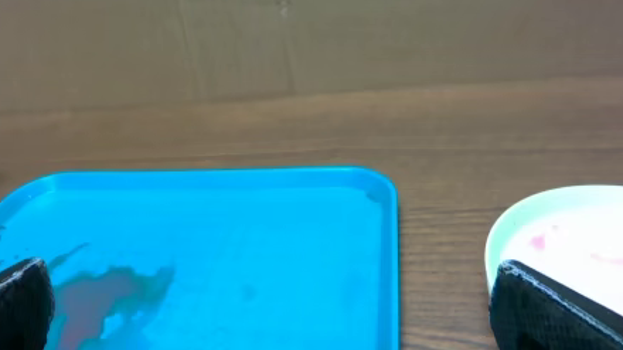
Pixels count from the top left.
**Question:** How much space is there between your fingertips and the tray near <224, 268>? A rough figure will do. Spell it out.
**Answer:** Two hundred eighty-four millimetres.

